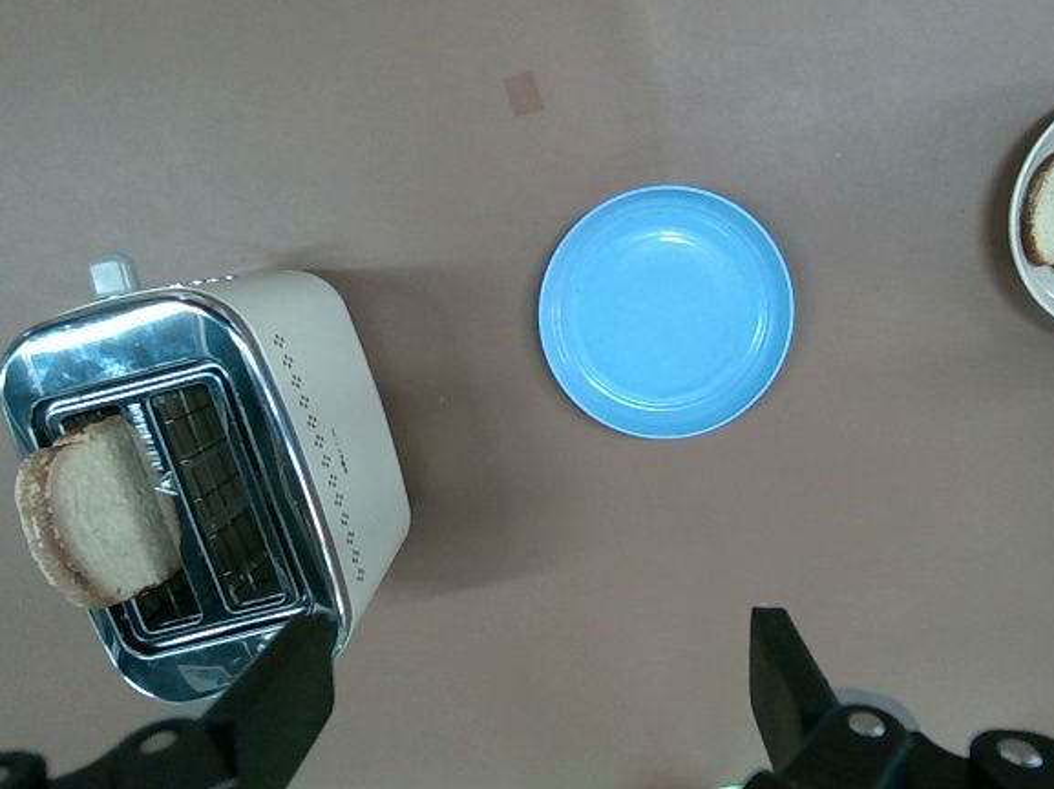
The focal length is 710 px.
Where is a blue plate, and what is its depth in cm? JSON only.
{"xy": [667, 304], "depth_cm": 56.4}
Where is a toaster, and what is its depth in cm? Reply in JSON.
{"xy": [242, 378], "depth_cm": 39.3}
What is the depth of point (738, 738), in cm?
65.0
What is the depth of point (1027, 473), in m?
0.61
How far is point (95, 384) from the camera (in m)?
0.39
